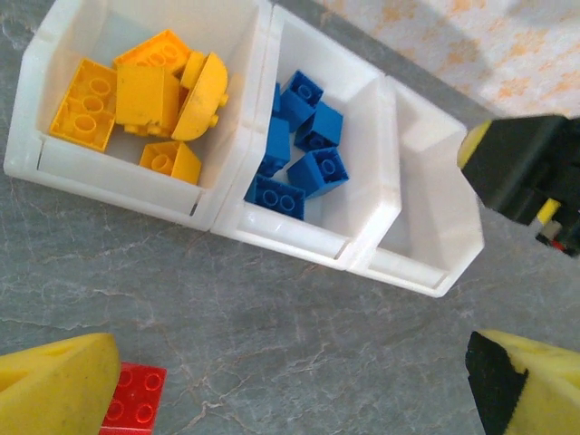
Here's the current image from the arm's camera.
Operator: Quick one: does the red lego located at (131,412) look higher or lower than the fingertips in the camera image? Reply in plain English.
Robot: In the camera image, the red lego located at (131,412) appears lower than the fingertips.
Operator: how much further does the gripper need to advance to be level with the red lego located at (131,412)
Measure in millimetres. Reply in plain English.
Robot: In the pointing direction, the distance still to close between the jaws and the red lego located at (131,412) is 57 millimetres.
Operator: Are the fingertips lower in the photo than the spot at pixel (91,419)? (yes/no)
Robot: No.
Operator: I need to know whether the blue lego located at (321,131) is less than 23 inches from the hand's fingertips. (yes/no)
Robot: yes
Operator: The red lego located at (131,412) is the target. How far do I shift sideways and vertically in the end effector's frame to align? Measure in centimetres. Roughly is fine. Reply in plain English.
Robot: In the end effector's frame, pointing the fingers straight at the red lego located at (131,412) calls for a shift of 9 centimetres left and 11 centimetres down.
